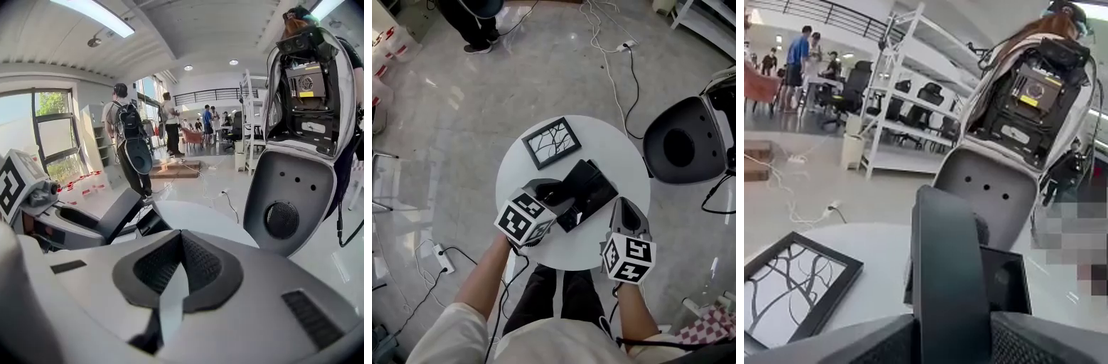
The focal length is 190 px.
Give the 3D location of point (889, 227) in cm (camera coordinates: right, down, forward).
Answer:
(-6.5, 7.8, 33.3)

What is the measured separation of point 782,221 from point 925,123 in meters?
2.694

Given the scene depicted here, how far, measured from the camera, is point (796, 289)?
16.3 centimetres

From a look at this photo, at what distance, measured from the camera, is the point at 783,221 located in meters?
1.176

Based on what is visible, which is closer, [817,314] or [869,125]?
[817,314]

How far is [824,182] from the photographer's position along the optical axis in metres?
1.860

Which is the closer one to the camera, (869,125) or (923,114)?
(869,125)

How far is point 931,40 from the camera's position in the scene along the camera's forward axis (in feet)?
7.771

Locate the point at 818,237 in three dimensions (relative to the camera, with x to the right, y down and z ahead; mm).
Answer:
(-153, 71, 252)

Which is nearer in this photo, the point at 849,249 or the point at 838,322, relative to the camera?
the point at 838,322

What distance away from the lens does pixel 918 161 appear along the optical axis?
3.012m

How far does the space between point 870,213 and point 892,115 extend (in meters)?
2.408

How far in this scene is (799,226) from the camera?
3.894ft

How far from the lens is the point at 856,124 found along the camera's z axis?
7.876 feet

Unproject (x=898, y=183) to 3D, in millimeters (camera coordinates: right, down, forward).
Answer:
(-347, 21, 2460)

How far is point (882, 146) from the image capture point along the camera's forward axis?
121.08 inches

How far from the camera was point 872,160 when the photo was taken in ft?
7.518

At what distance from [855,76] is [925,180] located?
1.956m

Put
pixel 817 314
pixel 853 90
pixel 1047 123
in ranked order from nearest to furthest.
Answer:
pixel 817 314
pixel 1047 123
pixel 853 90

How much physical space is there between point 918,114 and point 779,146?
2029mm

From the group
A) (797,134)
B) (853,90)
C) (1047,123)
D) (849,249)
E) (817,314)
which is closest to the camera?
(817,314)

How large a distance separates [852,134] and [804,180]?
34.00 inches

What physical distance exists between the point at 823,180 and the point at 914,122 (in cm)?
181.7
